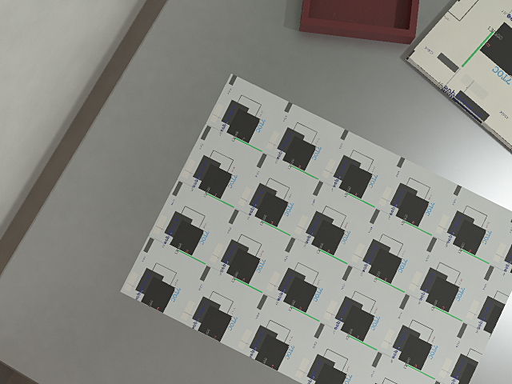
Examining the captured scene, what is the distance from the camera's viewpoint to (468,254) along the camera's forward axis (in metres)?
0.605

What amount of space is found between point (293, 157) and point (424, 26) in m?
0.163

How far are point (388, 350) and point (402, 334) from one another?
0.018 metres

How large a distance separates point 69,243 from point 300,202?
0.200 metres

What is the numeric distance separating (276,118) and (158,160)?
0.108 metres

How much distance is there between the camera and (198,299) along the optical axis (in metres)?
0.602

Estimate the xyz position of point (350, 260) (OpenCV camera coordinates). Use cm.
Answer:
(8.0, 5.8, 60.5)

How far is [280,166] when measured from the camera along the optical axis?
0.611 meters

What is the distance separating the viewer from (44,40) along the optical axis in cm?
50.6

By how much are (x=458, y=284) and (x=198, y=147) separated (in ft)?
0.823

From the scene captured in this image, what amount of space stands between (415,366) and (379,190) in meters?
0.151

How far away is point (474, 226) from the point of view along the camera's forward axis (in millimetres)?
607

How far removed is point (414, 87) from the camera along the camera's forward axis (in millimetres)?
617

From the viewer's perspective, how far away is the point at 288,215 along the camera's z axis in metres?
0.608

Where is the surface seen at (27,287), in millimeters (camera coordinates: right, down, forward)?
(-194, 81, 603)

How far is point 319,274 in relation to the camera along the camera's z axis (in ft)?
1.980

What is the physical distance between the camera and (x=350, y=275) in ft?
1.980

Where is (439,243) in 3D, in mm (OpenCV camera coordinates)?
(157, 44, 606)
